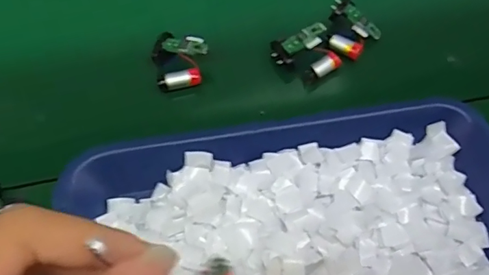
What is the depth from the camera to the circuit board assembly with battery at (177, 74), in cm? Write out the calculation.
Edges: (167, 31), (167, 92)
Physical size across the line of sight ≈ 5.6 cm
Apparent size = 92 - 31 = 61 px
Focal length ≈ 490 px
Distance from the camera = focal length * physical size / apparent size = 490 * 5.6 / 61 = 45.0 cm
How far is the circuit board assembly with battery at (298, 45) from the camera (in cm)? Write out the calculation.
Edges: (270, 56), (328, 30)
Physical size across the line of sight ≈ 6.0 cm
Apparent size = sqrt((328 - 270)^2 + (56 - 30)^2) = 64 px
Distance from the camera = focal length * physical size / apparent size = 490 * 6.0 / 64 = 45.9 cm
